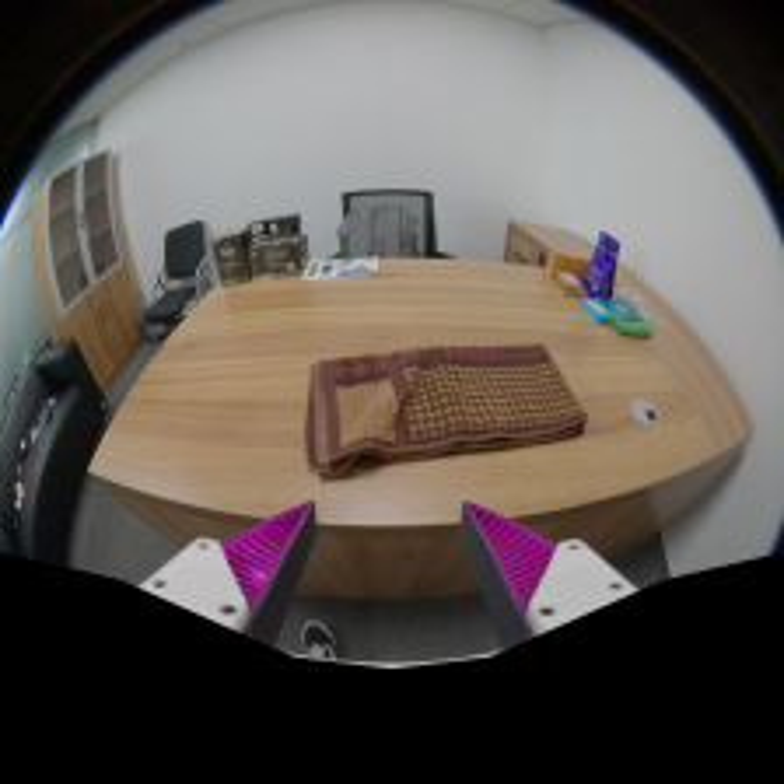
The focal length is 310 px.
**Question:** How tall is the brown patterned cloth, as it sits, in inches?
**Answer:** 1.3

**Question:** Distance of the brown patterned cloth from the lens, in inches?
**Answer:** 15.0

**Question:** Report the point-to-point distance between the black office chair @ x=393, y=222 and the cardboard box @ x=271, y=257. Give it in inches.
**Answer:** 24.6

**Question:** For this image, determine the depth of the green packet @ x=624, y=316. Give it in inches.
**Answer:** 22.3

